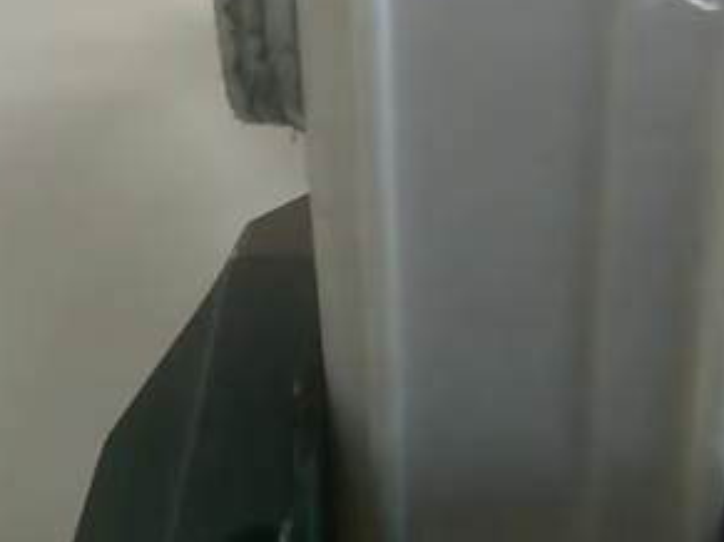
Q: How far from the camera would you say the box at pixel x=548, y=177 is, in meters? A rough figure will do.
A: The box at pixel x=548, y=177 sits about 0.06 meters away.
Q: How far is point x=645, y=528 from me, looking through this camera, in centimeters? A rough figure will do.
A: Close to 6 centimeters.
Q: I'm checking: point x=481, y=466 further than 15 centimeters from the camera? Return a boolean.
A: false
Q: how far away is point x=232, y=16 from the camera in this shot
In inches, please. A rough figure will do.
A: Maybe 3 inches.
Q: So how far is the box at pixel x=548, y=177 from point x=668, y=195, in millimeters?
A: Straight line: 7 millimeters.
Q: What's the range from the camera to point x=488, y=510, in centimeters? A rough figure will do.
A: Close to 6 centimeters.
